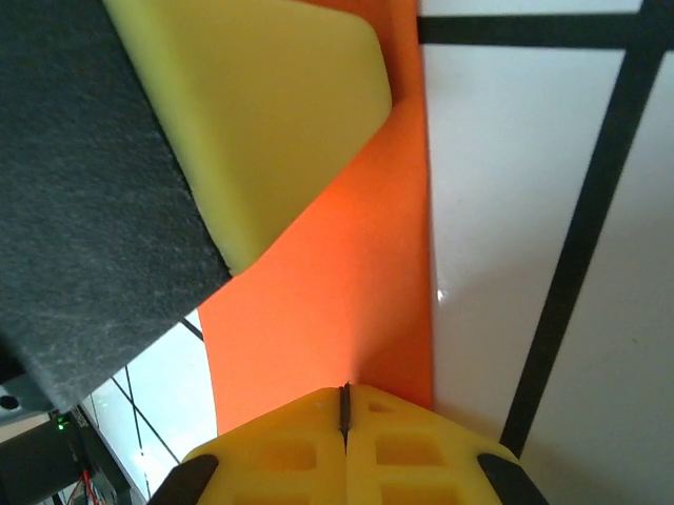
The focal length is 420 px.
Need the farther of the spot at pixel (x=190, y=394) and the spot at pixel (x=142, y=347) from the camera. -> the spot at pixel (x=190, y=394)
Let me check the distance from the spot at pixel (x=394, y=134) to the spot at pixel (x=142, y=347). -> about 5.3 cm
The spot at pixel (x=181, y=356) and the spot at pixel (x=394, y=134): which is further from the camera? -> the spot at pixel (x=181, y=356)
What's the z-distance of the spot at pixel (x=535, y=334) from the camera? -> about 6.5 cm
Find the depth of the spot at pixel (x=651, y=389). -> about 5.6 cm
